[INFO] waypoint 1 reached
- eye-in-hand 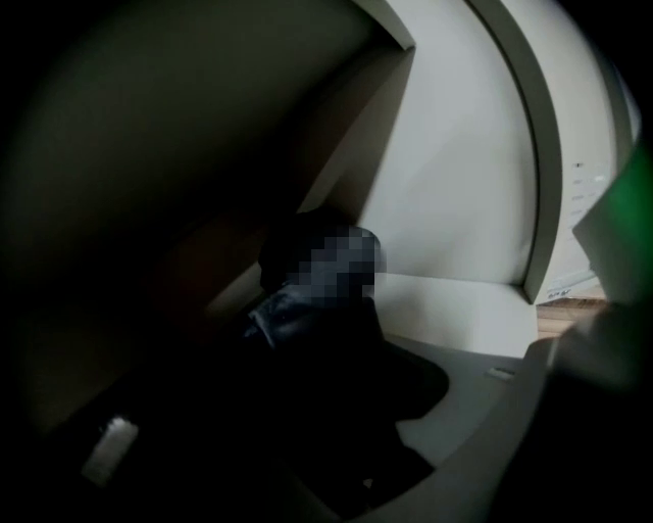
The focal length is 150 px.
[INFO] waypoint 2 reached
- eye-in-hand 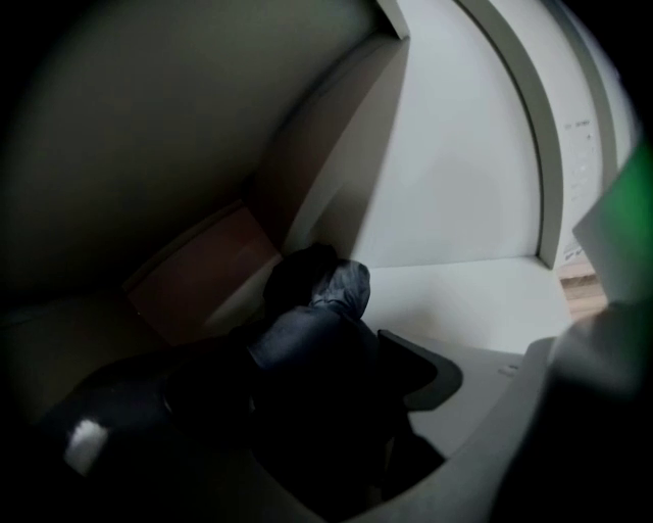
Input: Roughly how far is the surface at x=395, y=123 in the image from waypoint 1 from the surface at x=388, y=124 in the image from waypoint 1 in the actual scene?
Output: 0.6 cm
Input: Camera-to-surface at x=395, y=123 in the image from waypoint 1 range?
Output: 9.0 cm
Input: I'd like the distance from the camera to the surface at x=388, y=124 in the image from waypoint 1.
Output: 9.3 cm
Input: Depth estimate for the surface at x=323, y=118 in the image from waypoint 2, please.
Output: 12.0 cm
